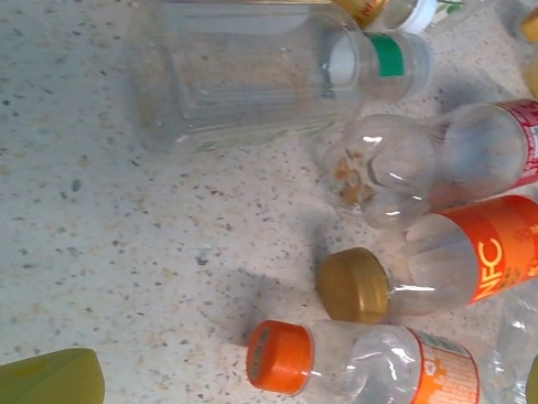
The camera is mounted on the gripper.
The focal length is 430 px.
With the orange-capped bottle seen at x=385, y=382 and the orange-labelled NFC bottle seen at x=473, y=261 compared, the object at the greater distance from the fingertips is the orange-labelled NFC bottle.
In this photo, the way the orange-capped bottle seen at x=385, y=382 must go, left or right, to reach the red-labelled bottle seen at x=473, y=150 is right.
The way the orange-capped bottle seen at x=385, y=382 must go, vertically in the frame, to land at the red-labelled bottle seen at x=473, y=150 is up.
